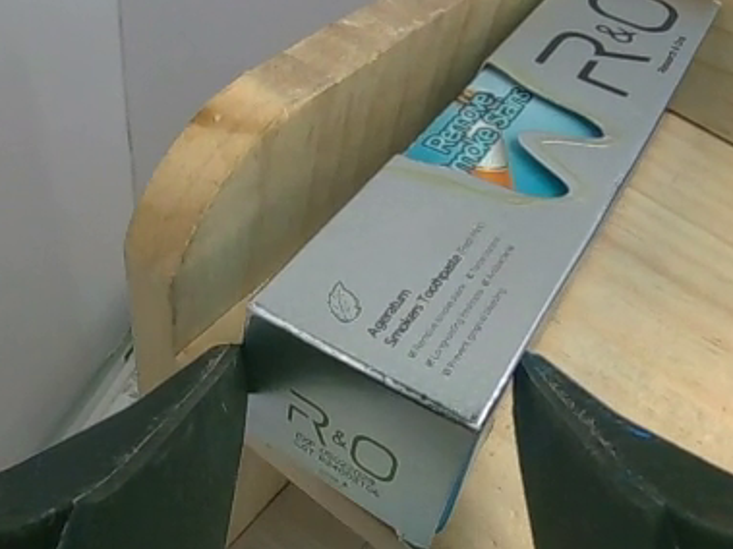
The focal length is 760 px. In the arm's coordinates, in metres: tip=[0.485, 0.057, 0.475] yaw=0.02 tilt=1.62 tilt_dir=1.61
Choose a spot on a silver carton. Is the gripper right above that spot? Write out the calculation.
Silver carton: at (498, 213)
Going straight down, the gripper lands at: (378, 369)
Offset right in the picture ≈ 0.022 m
Offset up in the picture ≈ 0.031 m
Picture right, in the arm's axes = (cos(yaw), sin(yaw)) = (cos(0.02), sin(0.02)) = (1.000, 0.020)
Picture up, in the arm's axes = (-sin(yaw), cos(yaw)) = (-0.020, 1.000)
Move = offset right × picture right + offset up × picture up = 0.022 × (1.000, 0.020) + 0.031 × (-0.020, 1.000) = (0.021, 0.031) m
Goal = tip + move = (0.485, 0.057) + (0.021, 0.031) = (0.506, 0.088) m
Length of the move = √(0.021² + 0.031²) = 0.037 m
Lined up (within 0.02 m)? 0.037 ≥ 0.02, so no
